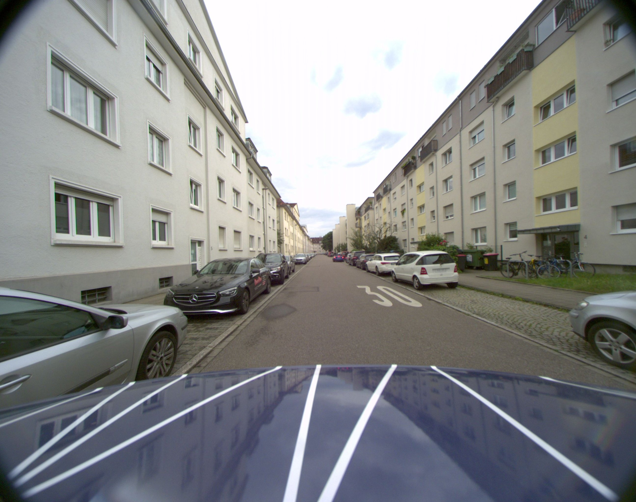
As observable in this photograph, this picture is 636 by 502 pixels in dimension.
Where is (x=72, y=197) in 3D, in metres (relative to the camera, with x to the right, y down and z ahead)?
(-6.35, -1.43, 5.73)

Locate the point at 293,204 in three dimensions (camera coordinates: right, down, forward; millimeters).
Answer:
(-7054, -13485, 60945)

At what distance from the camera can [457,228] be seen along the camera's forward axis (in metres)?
21.1

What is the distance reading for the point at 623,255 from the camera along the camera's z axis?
31.3ft

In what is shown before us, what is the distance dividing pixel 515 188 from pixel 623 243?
684 centimetres

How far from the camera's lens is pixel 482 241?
60.2ft

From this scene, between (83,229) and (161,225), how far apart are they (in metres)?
3.00

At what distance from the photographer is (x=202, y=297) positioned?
504cm

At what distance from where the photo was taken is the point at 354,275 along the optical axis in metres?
16.1

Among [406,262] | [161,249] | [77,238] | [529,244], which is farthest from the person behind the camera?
[529,244]

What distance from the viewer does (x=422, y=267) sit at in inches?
353

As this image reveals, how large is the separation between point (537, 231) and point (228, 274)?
52.0 ft

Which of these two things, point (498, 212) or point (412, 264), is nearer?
point (412, 264)

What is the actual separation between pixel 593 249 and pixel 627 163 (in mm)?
3823

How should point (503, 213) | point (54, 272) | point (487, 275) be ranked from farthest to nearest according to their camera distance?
point (503, 213) > point (487, 275) > point (54, 272)

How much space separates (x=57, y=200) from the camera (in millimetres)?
5439

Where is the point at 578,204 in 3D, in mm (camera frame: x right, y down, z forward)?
(12912, -2431, 11119)

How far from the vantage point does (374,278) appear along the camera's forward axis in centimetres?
1436

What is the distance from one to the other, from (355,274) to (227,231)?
9720 mm

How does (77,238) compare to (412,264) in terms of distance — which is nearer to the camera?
(77,238)

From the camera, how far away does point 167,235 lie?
9.23m

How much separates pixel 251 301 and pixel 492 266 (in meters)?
14.3

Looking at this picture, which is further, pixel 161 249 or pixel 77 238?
pixel 161 249
